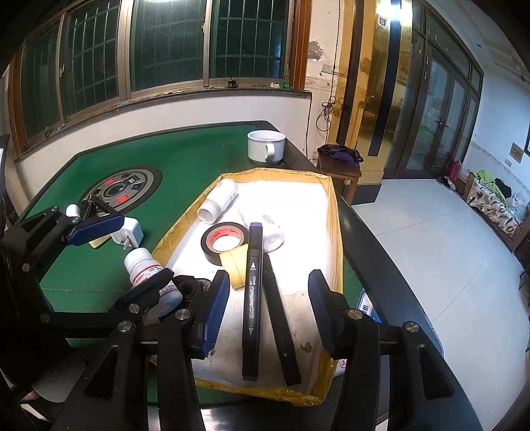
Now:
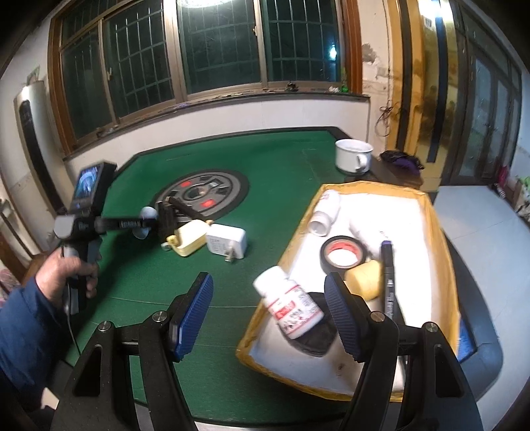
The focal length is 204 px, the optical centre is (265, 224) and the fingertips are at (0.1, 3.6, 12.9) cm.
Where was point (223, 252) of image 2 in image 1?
[120, 241]
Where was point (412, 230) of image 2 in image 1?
[314, 214]
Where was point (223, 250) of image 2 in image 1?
[120, 239]
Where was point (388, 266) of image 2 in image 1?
[254, 248]
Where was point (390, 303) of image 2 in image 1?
[252, 287]
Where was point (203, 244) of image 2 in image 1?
[110, 236]
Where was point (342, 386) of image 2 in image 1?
[212, 373]
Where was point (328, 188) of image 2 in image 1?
[225, 177]
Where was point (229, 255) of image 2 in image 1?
[125, 243]
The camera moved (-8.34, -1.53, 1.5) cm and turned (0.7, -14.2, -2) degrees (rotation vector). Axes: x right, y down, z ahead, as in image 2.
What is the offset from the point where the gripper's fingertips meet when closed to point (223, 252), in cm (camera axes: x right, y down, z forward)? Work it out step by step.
Match in image 1: (120, 241)
Lens distortion: too large to triangulate
Depth ≈ 26.9 cm
Right of the camera ≈ -5.7 cm
Down from the camera ≈ 3.8 cm
From the fingertips = (right, down, depth) - fingertips = (-5.7, 3.8, 26.9) - (0.1, 3.6, 12.9) = (-5.8, 0.2, 14.0) cm
Would closing now pinch that exact spot? no
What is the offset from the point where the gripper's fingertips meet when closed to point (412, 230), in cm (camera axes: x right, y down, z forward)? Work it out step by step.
Match in image 1: (314, 214)
Lens distortion: too large to triangulate
Depth ≈ 24.7 cm
Right of the camera ≈ 21.9 cm
Down from the camera ≈ 0.9 cm
From the fingertips = (right, down, depth) - fingertips = (21.9, 0.9, 24.7) - (0.1, 3.6, 12.9) = (21.8, -2.7, 11.8) cm
Would closing now pinch that exact spot? no
